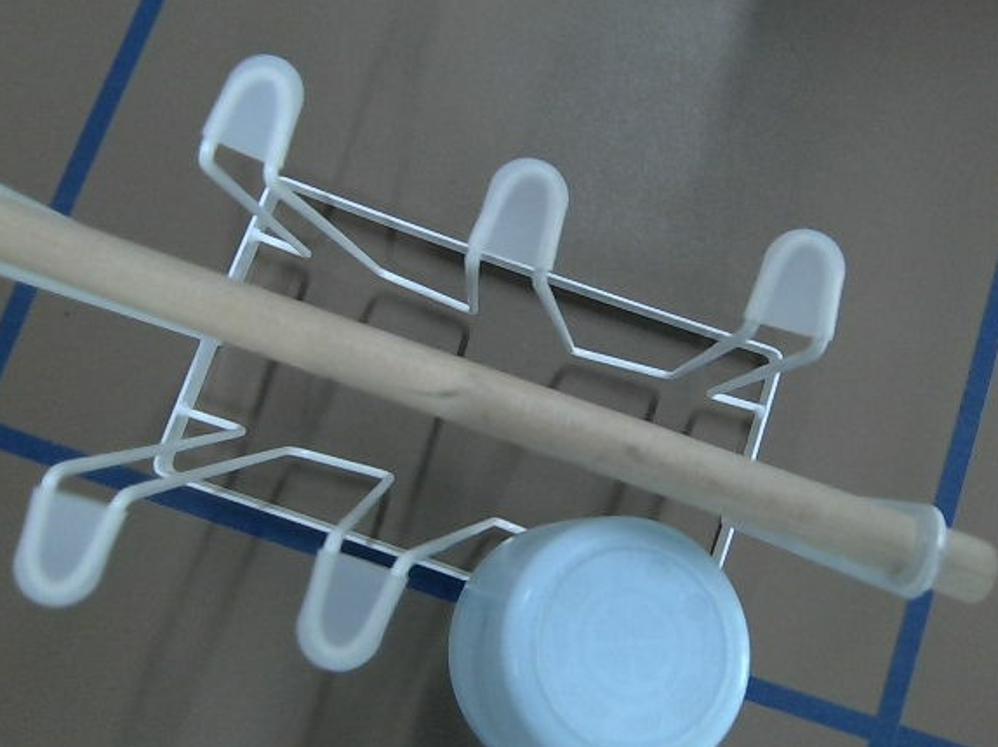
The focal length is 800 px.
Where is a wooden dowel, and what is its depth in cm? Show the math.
Pixel: (778, 506)
Opposite edges: (438, 418), (460, 359)
Size in pixels = √((460 − 438)² + (418 − 359)²) = 63 px
Real size ≈ 1.3 cm
Depth = focal length × real size ÷ size in pixels = 800 × 1.3 ÷ 63 = 16.5 cm
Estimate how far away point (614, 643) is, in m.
0.176
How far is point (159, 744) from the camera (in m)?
0.319
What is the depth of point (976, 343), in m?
0.352
